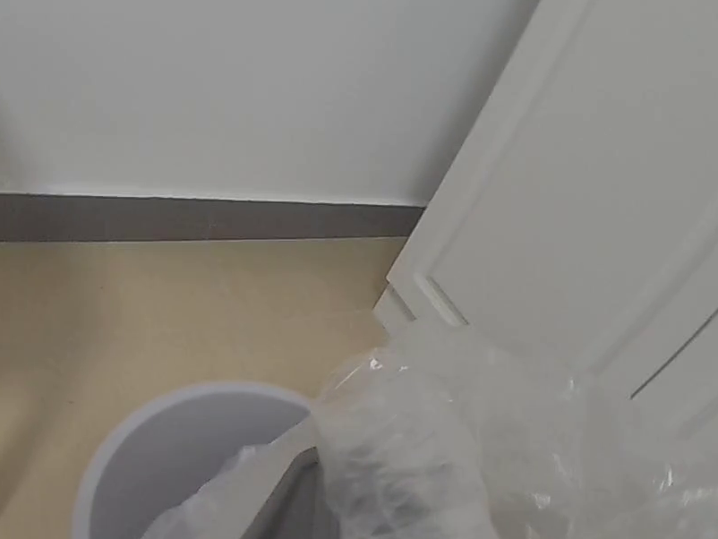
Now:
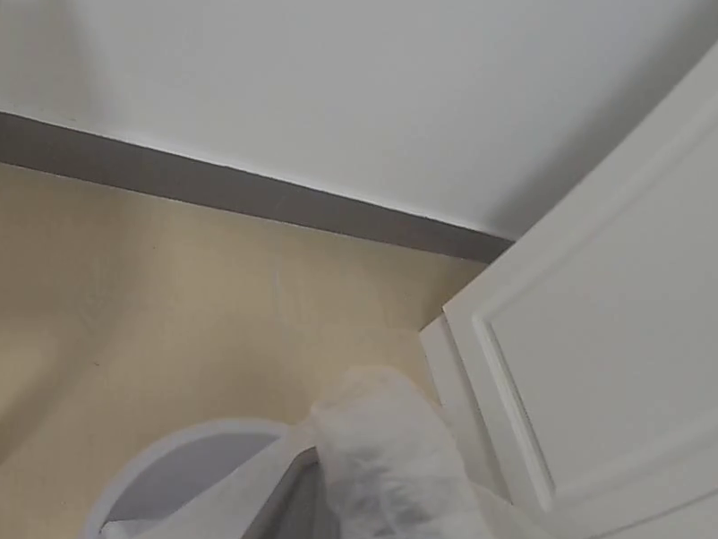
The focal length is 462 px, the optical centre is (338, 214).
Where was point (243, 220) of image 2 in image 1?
[182, 246]
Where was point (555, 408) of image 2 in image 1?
[509, 333]
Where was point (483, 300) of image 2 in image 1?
[419, 259]
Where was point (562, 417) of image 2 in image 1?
[518, 339]
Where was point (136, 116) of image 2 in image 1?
[58, 169]
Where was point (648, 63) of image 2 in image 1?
[515, 11]
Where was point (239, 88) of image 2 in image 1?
[146, 120]
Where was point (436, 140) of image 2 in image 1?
[340, 128]
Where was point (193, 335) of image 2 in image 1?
[157, 356]
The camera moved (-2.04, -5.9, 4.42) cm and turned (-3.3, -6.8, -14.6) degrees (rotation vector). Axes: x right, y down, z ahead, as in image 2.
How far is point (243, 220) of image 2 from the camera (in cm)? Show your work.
Same point in image 1: (182, 246)
Lens distortion: small
With the camera's turn undone = (182, 246) rotated by (3.3, 6.8, 14.6) degrees = (241, 187)
Disparity in y = 187 − 220 = -33 px
Pixels from centre = 187 − 214 = -27 px
Depth = (focal length × move down − pixels from centre × move ahead) ÷ disparity = (462 × (-5.9) − (-27) × 4.42) ÷ (-33) = (-2725.8 − (-119.34)) ÷ (-33) = -2606.46 ÷ (-33) = 79.0 cm
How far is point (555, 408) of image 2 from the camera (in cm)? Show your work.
Same point in image 1: (509, 333)
Lens distortion: too large to triangulate
Depth ≈ 53.9 cm
